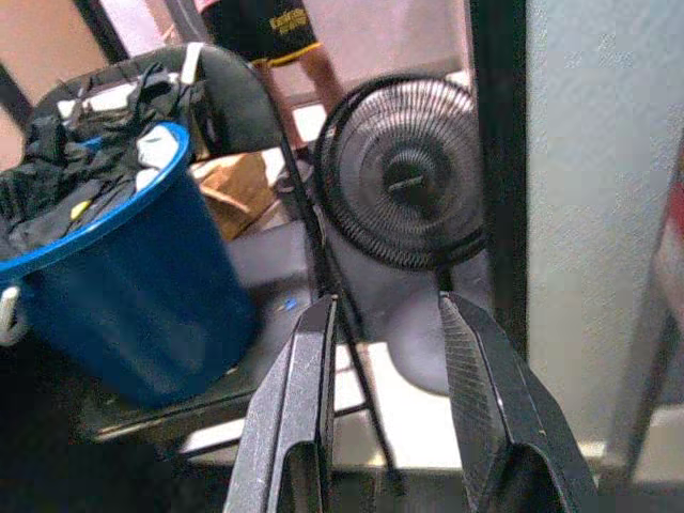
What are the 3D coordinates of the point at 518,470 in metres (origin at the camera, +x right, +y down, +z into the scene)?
(0.029, 0.035, 0.069)

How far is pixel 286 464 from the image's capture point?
0.067m

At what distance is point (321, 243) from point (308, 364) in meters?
0.669

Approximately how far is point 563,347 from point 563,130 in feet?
0.848

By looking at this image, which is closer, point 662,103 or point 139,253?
point 662,103

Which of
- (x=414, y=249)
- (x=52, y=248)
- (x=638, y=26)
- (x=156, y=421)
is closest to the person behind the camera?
(x=638, y=26)

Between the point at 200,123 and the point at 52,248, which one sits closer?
the point at 52,248

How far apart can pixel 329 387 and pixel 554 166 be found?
13.83 inches

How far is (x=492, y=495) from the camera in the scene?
75 millimetres

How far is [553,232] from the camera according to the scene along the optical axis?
1.314ft

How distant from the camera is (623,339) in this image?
45.5cm

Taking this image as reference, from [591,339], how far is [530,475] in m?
0.472

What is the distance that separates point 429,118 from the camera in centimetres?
61.9

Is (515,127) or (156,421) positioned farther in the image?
(156,421)

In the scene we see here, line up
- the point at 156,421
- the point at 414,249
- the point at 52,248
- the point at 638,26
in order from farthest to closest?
1. the point at 414,249
2. the point at 156,421
3. the point at 52,248
4. the point at 638,26

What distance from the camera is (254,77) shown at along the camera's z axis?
2.127 feet

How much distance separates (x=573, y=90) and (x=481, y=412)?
0.328m

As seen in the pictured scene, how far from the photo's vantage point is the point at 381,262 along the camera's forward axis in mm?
724

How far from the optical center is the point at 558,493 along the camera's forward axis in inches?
2.43

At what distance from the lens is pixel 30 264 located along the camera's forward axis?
1.264ft

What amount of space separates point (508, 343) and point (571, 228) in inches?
14.22

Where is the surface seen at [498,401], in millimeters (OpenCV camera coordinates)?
(27, 26, 73)

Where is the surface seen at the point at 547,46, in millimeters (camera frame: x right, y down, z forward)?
(150, -147, 311)
